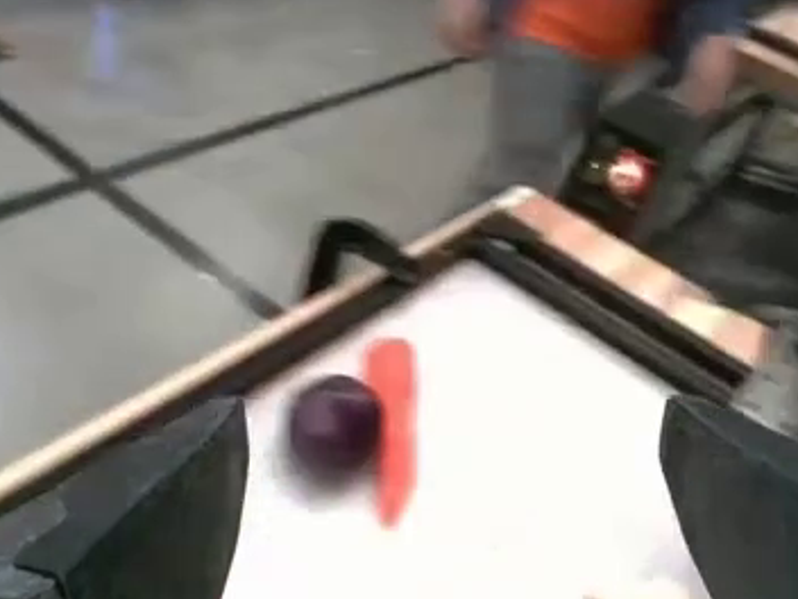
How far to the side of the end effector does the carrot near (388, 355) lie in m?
left by 0.011 metres
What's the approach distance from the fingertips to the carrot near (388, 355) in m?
0.409 metres
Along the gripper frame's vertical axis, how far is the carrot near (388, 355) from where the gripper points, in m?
down by 0.166 metres
